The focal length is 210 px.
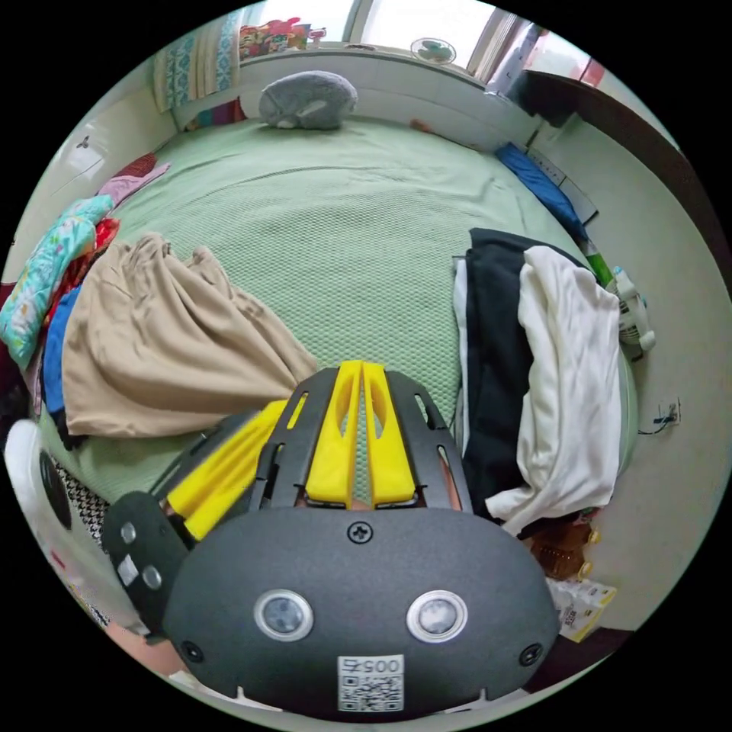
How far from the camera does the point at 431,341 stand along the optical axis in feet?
0.86

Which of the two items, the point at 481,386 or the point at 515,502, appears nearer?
the point at 515,502

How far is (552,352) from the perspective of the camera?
0.14 m

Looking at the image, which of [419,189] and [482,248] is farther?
[419,189]

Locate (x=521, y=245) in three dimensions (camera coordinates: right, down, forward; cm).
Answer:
(21.2, -17.3, 21.8)

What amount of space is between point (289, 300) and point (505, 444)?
29.5 cm

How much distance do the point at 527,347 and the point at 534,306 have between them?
4.1 centimetres

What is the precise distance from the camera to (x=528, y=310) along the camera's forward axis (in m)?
0.17

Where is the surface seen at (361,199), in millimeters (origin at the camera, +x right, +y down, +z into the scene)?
(-12, -332, 336)

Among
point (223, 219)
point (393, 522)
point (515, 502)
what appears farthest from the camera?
point (223, 219)

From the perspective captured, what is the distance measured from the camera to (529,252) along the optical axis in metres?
0.17

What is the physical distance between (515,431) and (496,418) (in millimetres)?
22

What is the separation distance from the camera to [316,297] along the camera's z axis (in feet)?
0.86

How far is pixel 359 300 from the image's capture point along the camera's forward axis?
10.54 inches

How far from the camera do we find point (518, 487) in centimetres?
15.0

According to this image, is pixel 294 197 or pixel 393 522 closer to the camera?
pixel 393 522

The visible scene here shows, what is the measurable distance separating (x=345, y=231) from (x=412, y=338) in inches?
8.53

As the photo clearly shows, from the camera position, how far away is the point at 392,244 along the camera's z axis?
31.2 centimetres

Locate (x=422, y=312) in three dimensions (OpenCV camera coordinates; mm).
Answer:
(74, -79, 275)

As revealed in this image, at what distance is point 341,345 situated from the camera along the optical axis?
0.25 metres

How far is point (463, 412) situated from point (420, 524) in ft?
0.66

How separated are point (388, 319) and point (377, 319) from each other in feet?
0.05

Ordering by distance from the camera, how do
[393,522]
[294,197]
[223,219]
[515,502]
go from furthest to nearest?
[294,197]
[223,219]
[515,502]
[393,522]
